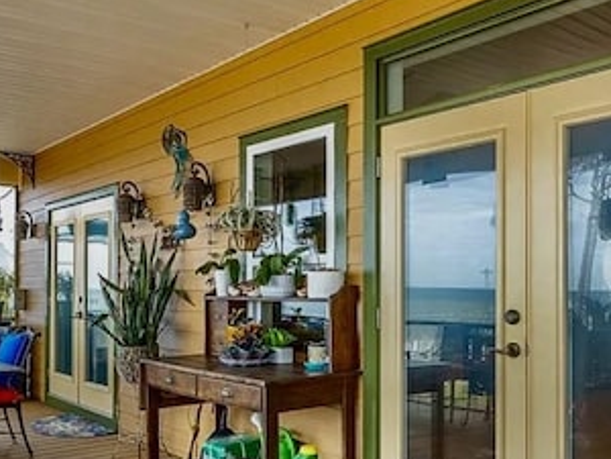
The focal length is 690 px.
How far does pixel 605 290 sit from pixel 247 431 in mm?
2420

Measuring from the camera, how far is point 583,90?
2.86 meters

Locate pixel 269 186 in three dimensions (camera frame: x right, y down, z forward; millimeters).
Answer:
(-234, -262, 4381)

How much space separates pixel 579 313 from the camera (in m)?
2.86

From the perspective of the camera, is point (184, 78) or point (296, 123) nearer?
point (296, 123)

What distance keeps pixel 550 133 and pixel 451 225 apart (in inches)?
23.9

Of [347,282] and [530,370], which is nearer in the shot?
[530,370]

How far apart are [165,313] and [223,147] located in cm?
141

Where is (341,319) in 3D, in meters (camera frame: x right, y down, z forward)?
(0.18, 0.47, 3.64)

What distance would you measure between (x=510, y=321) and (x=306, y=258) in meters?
1.35

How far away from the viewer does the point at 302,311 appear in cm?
406

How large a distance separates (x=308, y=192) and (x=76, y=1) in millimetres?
1637

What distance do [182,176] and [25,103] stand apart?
5.70 feet

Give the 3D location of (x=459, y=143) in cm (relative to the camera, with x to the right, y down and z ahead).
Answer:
(68, -38, 329)

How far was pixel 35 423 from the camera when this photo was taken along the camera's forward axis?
19.8ft

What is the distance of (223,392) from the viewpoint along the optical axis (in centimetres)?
351

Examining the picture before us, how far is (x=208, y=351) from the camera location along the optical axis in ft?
14.4

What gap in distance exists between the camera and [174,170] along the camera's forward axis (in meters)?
5.16

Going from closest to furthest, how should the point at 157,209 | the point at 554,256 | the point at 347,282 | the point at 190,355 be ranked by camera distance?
the point at 554,256
the point at 347,282
the point at 190,355
the point at 157,209

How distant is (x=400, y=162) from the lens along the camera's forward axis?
354cm

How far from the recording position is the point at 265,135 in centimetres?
434

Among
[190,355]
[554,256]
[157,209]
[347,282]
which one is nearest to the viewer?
[554,256]

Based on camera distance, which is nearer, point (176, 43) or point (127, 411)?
point (176, 43)
